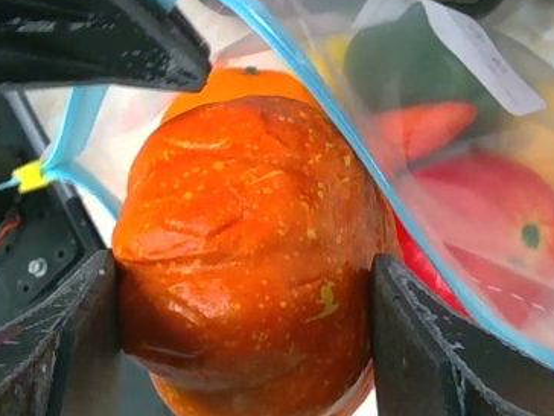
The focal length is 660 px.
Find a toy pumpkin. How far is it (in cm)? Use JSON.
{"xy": [251, 249], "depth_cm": 12.4}
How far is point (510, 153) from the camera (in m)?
0.215
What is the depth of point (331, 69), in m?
0.163
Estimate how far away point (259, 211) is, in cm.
12.7
